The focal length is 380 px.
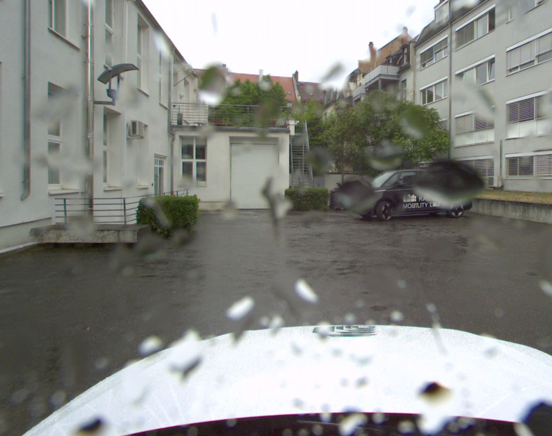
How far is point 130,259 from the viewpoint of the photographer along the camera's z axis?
8152 mm

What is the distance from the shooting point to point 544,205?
1141 cm

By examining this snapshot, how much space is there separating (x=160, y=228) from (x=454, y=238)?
7688mm

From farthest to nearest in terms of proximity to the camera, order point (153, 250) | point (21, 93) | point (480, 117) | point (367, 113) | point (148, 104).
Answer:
point (367, 113), point (480, 117), point (148, 104), point (153, 250), point (21, 93)

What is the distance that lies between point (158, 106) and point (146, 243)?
1049 cm

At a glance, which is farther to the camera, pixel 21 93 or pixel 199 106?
pixel 199 106

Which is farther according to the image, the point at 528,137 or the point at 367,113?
the point at 367,113

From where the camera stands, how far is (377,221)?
12.6 metres

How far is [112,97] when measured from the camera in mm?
12419

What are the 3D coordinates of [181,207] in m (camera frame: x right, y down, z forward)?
(-2.11, -0.27, 9.53)

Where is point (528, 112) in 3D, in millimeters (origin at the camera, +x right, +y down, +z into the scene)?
(15143, -6176, 20192)

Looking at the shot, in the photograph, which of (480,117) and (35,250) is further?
(480,117)

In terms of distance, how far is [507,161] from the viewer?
66.1 ft

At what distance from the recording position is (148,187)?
53.4 feet

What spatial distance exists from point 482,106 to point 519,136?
388 centimetres

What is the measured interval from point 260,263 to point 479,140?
15.8 metres

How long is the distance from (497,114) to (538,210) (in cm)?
1155

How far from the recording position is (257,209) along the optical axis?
1864cm

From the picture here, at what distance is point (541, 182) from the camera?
17610 millimetres

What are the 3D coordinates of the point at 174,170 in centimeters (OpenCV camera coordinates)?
(-475, -234, 1953)

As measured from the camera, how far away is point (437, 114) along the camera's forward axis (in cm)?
2440

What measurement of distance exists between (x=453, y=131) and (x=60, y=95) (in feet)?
77.4

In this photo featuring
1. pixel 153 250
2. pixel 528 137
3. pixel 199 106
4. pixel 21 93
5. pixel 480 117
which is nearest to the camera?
pixel 21 93
